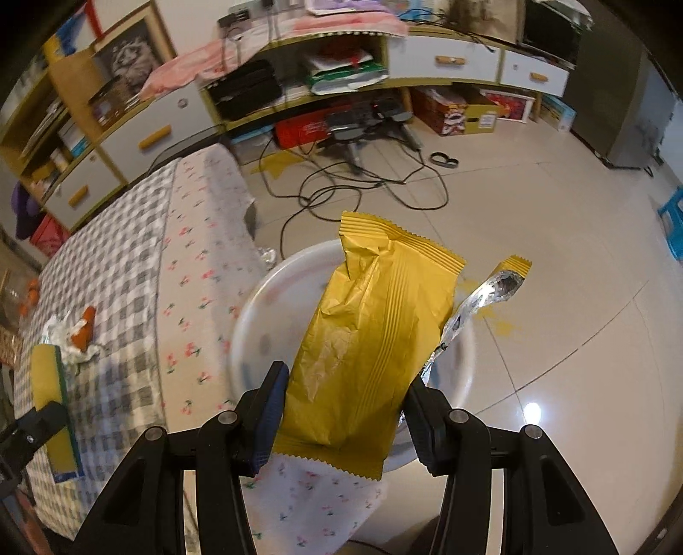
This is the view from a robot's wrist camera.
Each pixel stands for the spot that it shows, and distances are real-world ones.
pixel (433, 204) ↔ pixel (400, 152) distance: 251 millimeters
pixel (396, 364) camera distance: 101 millimeters
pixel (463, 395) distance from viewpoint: 154 millimeters
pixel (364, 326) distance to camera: 106 millimeters
